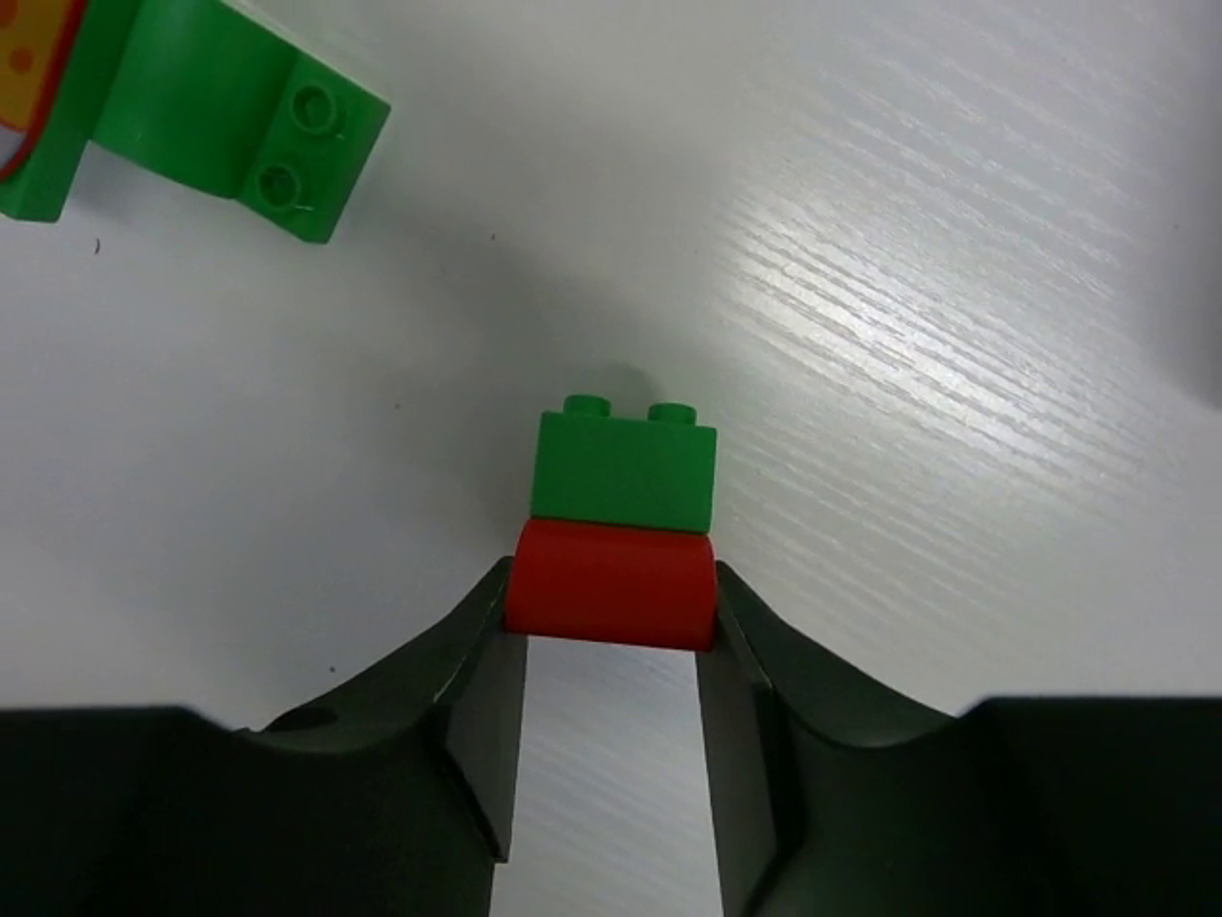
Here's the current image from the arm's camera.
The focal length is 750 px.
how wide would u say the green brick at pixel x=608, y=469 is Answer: about 1.8cm
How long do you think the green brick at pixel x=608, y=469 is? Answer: about 3.1cm
